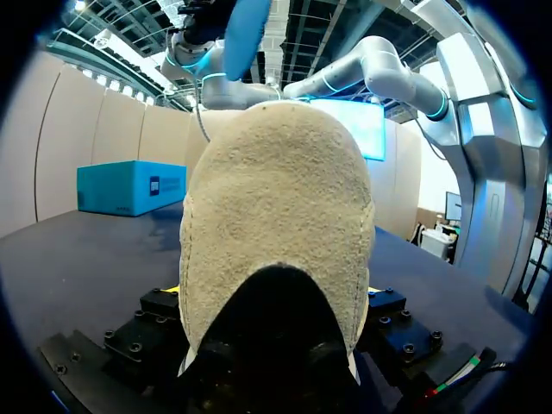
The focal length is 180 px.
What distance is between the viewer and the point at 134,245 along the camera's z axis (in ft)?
0.702

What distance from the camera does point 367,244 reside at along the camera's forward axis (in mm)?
67

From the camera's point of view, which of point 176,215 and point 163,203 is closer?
point 176,215

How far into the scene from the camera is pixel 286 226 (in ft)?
0.209

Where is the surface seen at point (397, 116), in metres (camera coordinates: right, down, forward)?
(2.698, -2.095, 2.934)

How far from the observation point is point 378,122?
157.7 centimetres

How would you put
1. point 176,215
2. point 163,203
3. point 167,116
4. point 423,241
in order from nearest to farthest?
point 176,215 < point 163,203 < point 423,241 < point 167,116

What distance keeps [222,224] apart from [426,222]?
10.384 feet

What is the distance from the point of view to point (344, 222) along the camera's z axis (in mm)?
66

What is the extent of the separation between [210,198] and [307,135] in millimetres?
45

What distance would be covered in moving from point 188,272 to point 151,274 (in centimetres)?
14.2

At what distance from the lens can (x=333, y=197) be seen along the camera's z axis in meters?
0.068

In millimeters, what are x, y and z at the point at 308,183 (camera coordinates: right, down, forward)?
(13, -10, 67)

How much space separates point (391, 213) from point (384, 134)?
3.907ft

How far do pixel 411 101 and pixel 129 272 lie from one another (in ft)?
2.265

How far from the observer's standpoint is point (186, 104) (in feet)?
15.354

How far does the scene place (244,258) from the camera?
61mm

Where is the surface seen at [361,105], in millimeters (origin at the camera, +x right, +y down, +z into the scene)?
(958, -1159, 1592)

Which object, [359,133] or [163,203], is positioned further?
[359,133]

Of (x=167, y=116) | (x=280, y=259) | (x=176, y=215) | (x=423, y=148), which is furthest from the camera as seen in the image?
(x=423, y=148)

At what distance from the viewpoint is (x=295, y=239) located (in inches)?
2.47

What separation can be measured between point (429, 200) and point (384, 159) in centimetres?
150.0

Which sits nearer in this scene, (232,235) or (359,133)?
(232,235)
